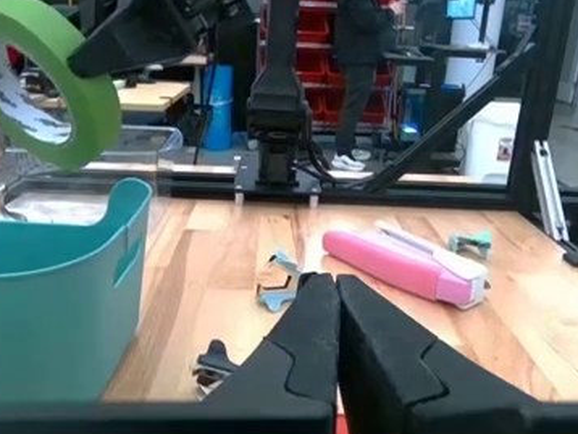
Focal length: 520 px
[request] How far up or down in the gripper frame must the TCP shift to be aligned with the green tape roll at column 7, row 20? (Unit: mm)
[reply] up 57
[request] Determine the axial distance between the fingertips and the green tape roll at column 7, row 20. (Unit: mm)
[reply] 225
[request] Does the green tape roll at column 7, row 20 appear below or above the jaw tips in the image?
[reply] above
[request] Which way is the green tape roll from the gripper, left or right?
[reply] left
